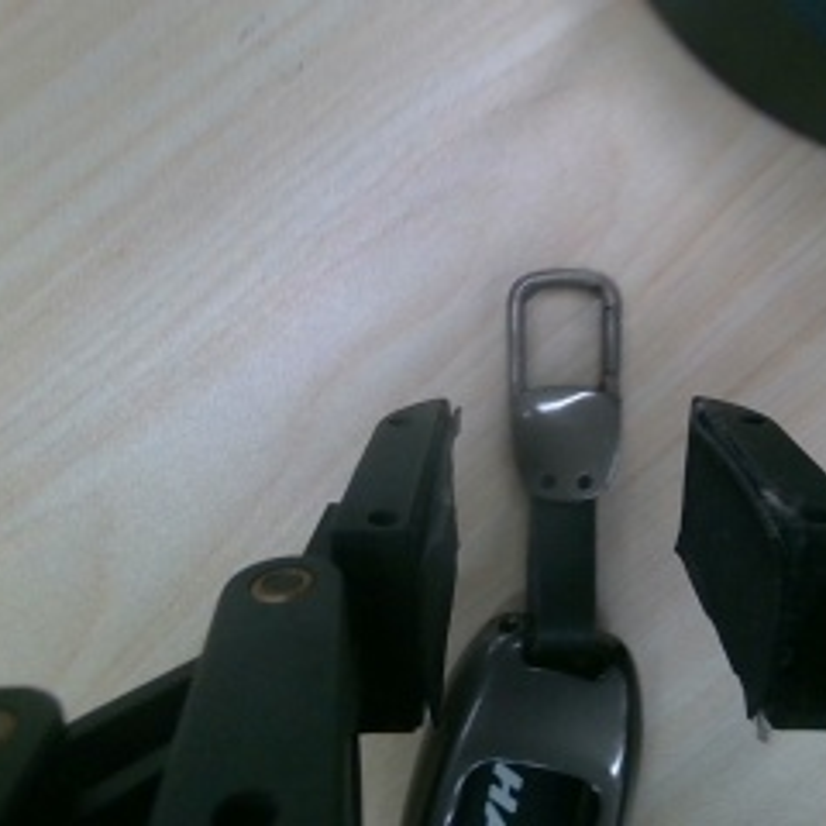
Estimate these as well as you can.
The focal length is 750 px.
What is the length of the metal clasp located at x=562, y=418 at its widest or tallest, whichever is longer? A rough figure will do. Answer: I'd say 4 cm.
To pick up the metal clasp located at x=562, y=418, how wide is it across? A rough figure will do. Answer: Around 2 cm across.
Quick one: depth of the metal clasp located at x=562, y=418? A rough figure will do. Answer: It's 14 cm away.
